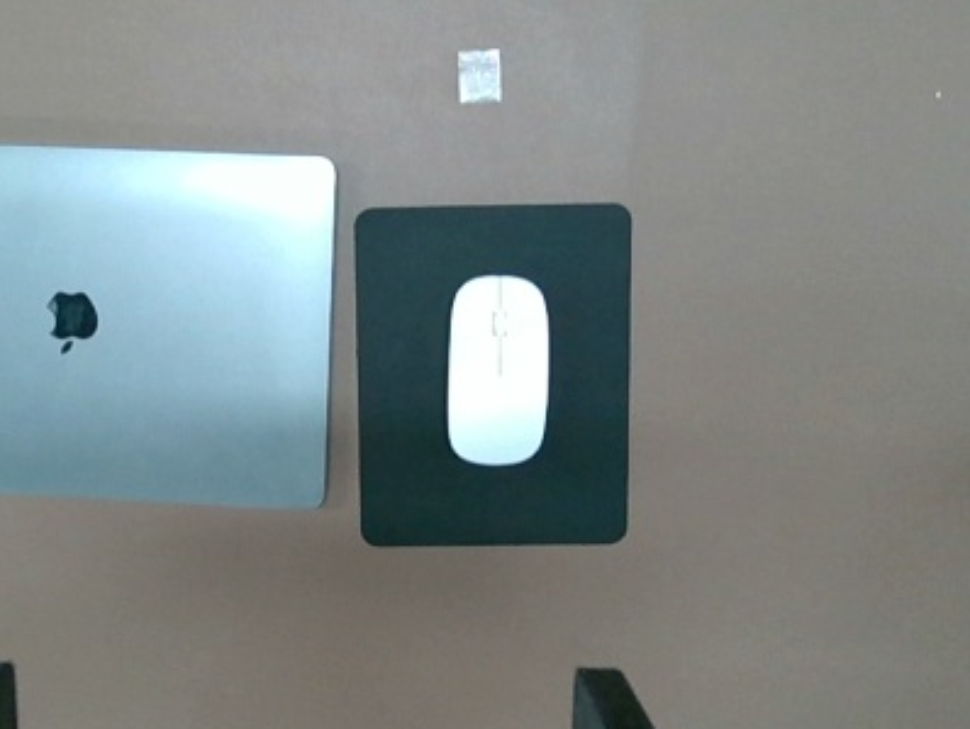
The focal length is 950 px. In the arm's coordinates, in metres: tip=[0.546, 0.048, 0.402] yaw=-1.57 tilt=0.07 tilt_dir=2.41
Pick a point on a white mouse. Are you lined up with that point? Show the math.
White mouse: at (498, 369)
Going straight down, the gripper lands at: (372, 338)
Gap right in the picture ≈ 0.075 m
Gap up in the picture ≈ -0.020 m
Picture right, in the arm's axes = (cos(yaw), sin(yaw)) = (cos(-1.57), sin(-1.57)) = (0.001, -1.000)
Picture up, in the arm's axes = (-sin(yaw), cos(yaw)) = (1.000, 0.001)
Move = gap right * picture right + gap up * picture up = 0.075 * (0.001, -1.000) + (-0.020) * (1.000, 0.001) = (-0.020, -0.075) m
Target = tip + move = (0.546, 0.048) + (-0.020, -0.075) = (0.526, -0.027) m
Distance to move = sqrt((-0.020)^2 + (-0.075)^2) = 0.078 m
Lined up (within 0.02 m)? 0.078 >= 0.02, so no
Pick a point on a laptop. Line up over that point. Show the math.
Laptop: at (64, 320)
Going straight down, the gripper lands at: (372, 338)
Gap right in the picture ≈ -0.182 m
Gap up in the picture ≈ 0.016 m
Picture right, in the arm's axes = (cos(yaw), sin(yaw)) = (cos(-1.57), sin(-1.57)) = (0.001, -1.000)
Picture up, in the arm's axes = (-sin(yaw), cos(yaw)) = (1.000, 0.001)
Move = gap right * picture right + gap up * picture up = -0.182 * (0.001, -1.000) + 0.016 * (1.000, 0.001) = (0.016, 0.182) m
Target = tip + move = (0.546, 0.048) + (0.016, 0.182) = (0.562, 0.230) m
Distance to move = sqrt(0.016^2 + 0.182^2) = 0.183 m
Already lined up (within 0.02 m)? 0.183 >= 0.02, so no
